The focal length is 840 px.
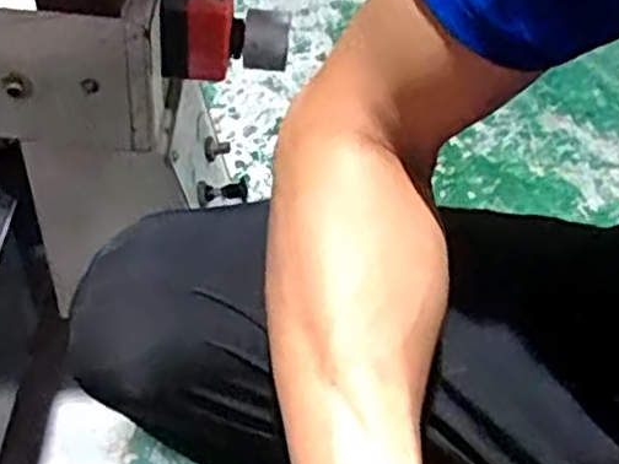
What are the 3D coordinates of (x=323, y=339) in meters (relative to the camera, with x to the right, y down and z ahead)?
(0.006, 0.045, 0.351)

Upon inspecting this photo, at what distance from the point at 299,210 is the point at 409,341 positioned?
7.6cm

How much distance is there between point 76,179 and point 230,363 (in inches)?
9.35

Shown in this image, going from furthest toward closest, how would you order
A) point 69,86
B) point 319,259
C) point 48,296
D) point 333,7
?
point 333,7
point 48,296
point 69,86
point 319,259

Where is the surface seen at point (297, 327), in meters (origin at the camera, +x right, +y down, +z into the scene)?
(-0.005, 0.041, 0.363)

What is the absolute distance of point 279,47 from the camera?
583 mm

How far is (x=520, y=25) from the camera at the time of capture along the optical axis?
0.334 m

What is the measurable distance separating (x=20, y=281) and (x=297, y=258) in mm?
441

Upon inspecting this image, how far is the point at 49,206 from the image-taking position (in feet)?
1.952

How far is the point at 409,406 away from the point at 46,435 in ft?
1.684

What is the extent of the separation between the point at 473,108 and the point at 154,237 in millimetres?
174

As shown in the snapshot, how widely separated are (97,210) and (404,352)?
1.073ft

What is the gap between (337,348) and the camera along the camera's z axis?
347mm

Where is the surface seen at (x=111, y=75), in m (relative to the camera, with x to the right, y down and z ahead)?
(-0.126, -0.100, 0.533)

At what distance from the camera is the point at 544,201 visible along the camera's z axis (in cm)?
103.8

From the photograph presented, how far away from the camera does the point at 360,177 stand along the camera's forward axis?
0.376 metres

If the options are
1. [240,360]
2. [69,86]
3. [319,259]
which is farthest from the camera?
[69,86]

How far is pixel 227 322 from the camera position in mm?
412

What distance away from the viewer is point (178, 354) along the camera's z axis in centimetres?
40.8

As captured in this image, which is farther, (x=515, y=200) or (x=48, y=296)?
(x=515, y=200)

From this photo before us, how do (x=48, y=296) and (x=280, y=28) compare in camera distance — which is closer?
(x=280, y=28)

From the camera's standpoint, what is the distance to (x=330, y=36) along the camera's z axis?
4.049ft
